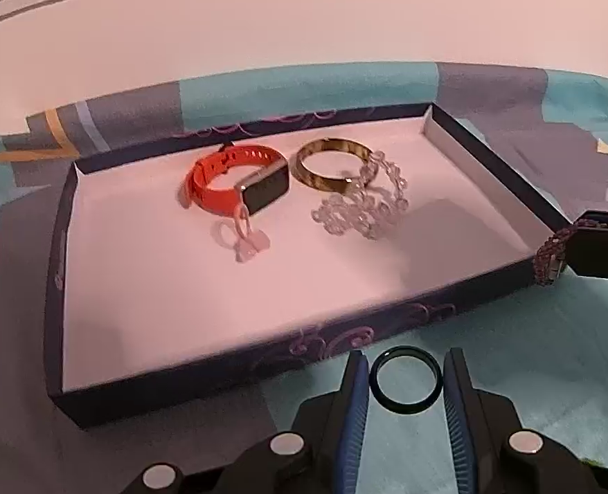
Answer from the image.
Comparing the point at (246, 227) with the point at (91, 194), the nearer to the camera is the point at (246, 227).
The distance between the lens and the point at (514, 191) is 271 mm.
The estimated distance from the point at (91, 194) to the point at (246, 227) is 135 mm.
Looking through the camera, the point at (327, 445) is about 81 mm away.
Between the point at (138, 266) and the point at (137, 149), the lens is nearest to the point at (138, 266).
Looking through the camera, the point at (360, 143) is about 323 mm away.
